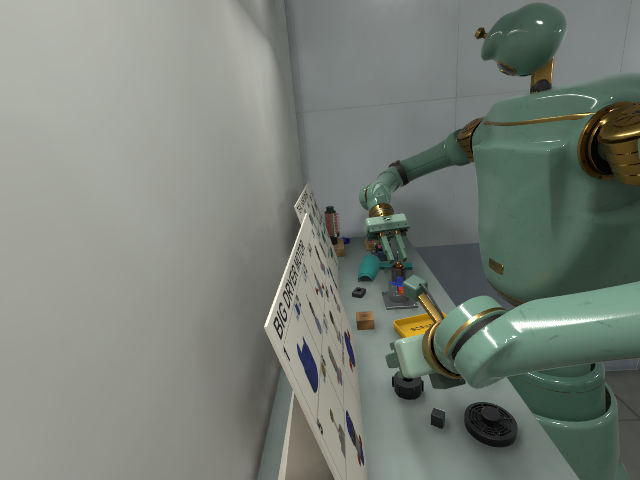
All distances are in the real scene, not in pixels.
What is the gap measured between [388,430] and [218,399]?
29.5 cm

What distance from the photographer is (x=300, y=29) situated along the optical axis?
49.60 inches

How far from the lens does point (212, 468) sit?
13.03 inches

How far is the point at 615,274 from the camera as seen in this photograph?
2.086 feet

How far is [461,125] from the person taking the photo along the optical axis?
134.0 cm

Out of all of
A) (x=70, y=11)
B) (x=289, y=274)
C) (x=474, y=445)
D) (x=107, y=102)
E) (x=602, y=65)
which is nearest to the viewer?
(x=70, y=11)

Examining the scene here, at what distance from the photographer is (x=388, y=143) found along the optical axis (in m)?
1.370

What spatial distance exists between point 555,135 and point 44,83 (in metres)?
0.736

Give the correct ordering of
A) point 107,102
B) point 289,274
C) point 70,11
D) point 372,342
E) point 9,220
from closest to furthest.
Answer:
point 9,220 → point 70,11 → point 107,102 → point 289,274 → point 372,342

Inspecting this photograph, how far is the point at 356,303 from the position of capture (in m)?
0.913

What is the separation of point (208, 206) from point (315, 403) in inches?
9.21

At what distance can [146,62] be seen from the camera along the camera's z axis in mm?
265

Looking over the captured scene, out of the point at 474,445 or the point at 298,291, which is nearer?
the point at 298,291

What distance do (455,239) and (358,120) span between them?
2.167 ft

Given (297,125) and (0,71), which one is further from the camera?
(297,125)

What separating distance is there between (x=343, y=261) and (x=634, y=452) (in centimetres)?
129.3

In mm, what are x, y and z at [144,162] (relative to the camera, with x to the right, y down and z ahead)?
(-131, -58, 252)

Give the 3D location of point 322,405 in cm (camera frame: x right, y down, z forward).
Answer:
(0.3, 17.5, 35.8)

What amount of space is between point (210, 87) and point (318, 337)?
33.5 centimetres

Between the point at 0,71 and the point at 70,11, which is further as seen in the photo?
the point at 70,11

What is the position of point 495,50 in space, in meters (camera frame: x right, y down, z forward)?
(0.354, -0.382, 0.682)

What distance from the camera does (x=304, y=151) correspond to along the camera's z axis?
139.2 centimetres

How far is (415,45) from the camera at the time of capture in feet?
4.140
